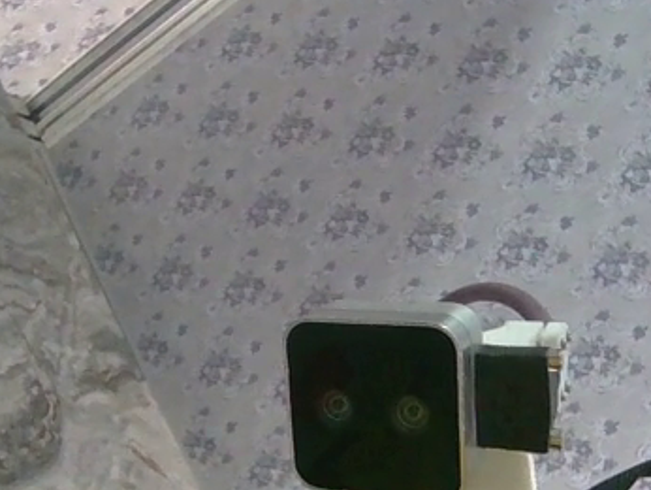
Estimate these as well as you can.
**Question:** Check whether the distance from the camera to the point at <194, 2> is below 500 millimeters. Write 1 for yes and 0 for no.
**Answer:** 0

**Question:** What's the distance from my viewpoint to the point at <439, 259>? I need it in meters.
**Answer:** 0.712 meters, roughly.

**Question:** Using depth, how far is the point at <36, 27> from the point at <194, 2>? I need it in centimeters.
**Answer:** It comes to 16.7 centimeters.

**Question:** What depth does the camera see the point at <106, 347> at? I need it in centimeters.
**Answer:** Roughly 66.7 centimeters.

